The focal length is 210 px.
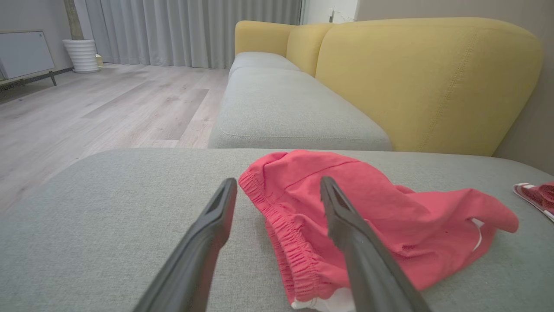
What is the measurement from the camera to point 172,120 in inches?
58.31

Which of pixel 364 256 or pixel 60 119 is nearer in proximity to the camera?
pixel 364 256

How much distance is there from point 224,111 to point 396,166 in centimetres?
54.0

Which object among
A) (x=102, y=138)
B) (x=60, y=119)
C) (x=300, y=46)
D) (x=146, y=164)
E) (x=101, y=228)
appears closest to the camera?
(x=101, y=228)

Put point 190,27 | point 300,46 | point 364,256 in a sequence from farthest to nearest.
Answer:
point 190,27
point 300,46
point 364,256

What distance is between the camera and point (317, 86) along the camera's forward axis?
1.080 meters

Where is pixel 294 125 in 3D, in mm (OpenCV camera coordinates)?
(50, -117, 623)

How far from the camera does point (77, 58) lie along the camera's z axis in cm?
244.3

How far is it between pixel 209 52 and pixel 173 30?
1.887 feet

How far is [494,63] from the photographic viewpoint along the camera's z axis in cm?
49.8

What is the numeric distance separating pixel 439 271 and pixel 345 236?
0.183 meters

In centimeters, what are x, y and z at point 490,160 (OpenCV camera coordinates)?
(52.9, -1.2, 50.2)

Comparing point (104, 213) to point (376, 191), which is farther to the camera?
point (104, 213)

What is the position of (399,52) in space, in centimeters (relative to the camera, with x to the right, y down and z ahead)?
(41.8, -38.6, 70.7)

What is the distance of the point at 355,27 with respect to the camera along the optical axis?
1.041 meters

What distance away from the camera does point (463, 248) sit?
8.36 inches

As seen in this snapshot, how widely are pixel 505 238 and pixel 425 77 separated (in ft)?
1.654

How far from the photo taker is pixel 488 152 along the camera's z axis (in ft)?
2.138

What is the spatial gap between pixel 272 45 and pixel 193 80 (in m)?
1.052

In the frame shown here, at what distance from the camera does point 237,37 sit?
8.316 feet

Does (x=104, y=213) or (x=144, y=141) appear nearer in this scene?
(x=104, y=213)

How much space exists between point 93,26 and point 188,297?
4.415 m

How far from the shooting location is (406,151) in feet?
2.219
